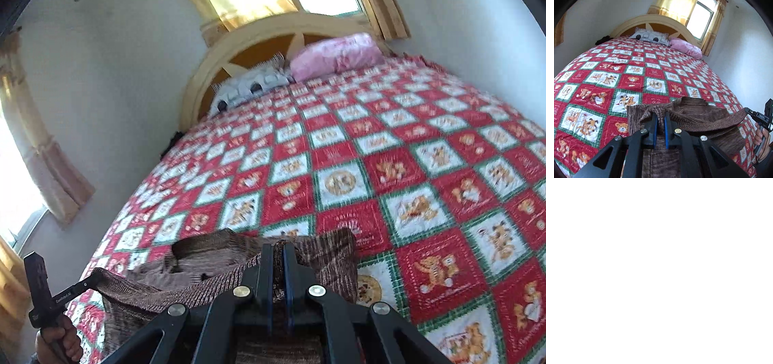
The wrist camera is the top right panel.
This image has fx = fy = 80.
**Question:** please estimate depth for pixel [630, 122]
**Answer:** 6.7in.

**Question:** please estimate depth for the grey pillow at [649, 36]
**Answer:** 40.6in.

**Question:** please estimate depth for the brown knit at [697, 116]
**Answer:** 9.8in.

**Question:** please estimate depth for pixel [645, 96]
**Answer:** 10.4in.

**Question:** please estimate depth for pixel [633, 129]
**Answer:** 6.2in.

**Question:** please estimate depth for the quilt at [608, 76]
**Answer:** 10.8in.

